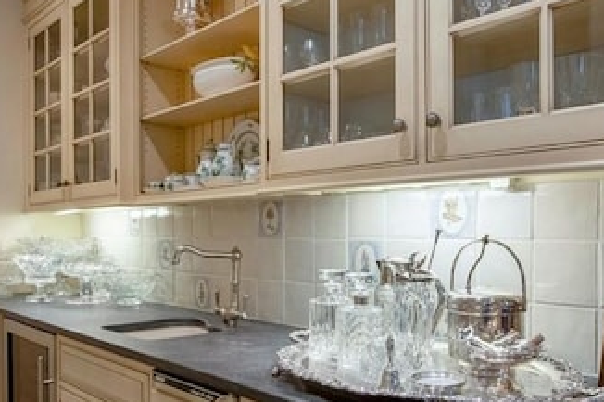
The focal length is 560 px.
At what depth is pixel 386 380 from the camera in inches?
39.9

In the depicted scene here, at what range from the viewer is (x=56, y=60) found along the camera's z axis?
2.80m

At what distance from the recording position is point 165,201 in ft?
6.79

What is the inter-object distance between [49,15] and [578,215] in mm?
2638

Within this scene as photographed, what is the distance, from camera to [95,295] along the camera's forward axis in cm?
265

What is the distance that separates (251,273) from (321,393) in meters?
1.03

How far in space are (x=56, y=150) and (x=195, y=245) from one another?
94 centimetres

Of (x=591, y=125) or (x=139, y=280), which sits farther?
(x=139, y=280)

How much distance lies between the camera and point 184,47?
2.11m

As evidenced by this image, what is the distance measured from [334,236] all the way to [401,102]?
0.65 m

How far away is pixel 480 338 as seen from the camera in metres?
1.04

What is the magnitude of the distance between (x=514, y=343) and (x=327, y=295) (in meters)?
0.51

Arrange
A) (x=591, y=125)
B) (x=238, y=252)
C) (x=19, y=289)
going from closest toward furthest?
(x=591, y=125)
(x=238, y=252)
(x=19, y=289)

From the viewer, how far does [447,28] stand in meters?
1.15

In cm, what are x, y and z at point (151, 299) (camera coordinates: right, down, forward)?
(-69, 46, 260)

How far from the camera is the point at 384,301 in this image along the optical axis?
123cm

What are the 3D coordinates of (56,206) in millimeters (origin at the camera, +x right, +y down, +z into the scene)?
(-1164, 33, 2746)

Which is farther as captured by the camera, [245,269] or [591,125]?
[245,269]

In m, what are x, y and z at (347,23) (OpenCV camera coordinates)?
(0.12, -0.44, 1.41)

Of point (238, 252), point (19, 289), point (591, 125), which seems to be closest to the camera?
point (591, 125)

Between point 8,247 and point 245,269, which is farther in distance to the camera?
point 8,247

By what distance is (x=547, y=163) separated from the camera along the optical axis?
3.25ft

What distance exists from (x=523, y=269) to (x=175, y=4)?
1.71 metres
